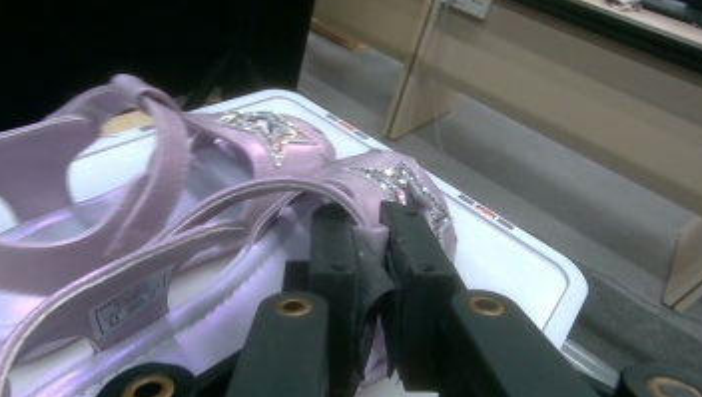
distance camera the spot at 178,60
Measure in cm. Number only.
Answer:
131.3
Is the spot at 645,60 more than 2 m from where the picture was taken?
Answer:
No
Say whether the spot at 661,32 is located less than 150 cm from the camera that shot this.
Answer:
Yes
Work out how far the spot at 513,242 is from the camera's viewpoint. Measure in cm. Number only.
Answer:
24.4
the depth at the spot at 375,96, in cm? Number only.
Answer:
208.4
